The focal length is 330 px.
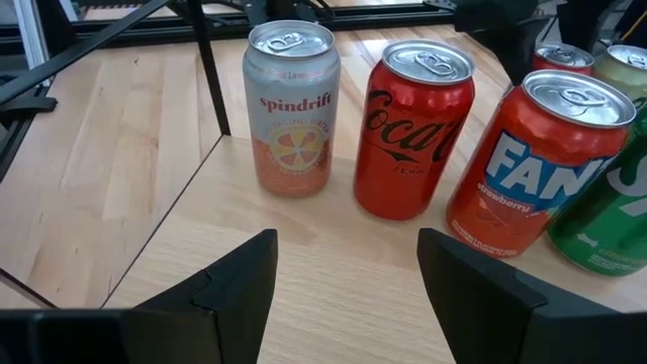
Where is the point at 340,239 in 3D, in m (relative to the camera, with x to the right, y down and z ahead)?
(0.014, 0.041, 0.250)

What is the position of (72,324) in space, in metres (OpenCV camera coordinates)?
(-0.027, 0.015, 0.035)

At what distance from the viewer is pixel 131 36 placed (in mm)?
542

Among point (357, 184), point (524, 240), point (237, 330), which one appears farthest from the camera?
point (357, 184)

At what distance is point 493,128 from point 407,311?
0.415 ft

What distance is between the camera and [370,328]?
0.20 m

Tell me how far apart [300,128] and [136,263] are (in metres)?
0.15

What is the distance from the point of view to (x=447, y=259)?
3.39 inches

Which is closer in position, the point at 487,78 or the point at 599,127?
the point at 599,127

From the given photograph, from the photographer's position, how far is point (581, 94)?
176 mm

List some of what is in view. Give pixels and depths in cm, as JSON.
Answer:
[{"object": "Coca-Cola can", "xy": [414, 125], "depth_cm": 19.1}, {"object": "Fanta can", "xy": [530, 162], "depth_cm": 17.7}, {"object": "Spindrift can", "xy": [291, 105], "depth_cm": 20.6}, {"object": "green can", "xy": [608, 212], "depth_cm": 20.6}]

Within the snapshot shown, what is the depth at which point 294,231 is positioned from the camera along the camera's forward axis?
0.830 ft

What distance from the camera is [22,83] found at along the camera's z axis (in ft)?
0.46

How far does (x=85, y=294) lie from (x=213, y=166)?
0.14 metres

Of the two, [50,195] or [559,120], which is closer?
[559,120]

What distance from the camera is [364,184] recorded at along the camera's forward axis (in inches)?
9.81

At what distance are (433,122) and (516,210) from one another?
0.08 meters

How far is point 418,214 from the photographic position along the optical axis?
26.0 cm
